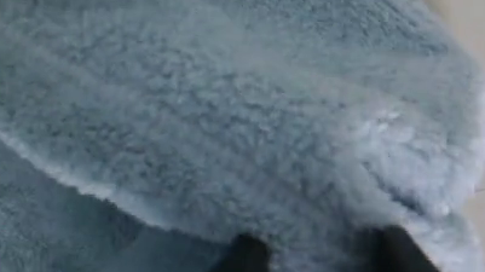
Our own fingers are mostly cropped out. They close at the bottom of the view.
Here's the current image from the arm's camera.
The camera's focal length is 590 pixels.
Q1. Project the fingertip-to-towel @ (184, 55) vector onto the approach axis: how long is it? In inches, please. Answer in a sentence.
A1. The towel @ (184, 55) lies ahead of the gripper tips, along the gripper axis, by 0.9 inches.

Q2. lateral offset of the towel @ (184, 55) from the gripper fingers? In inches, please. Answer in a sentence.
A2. The side offset from the fingertips to the towel @ (184, 55) works out to 1.2 inches to the left.

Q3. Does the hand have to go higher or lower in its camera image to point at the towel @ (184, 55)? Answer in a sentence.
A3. Per the wrist feed, pointing the jaws at the towel @ (184, 55) needs a move up.

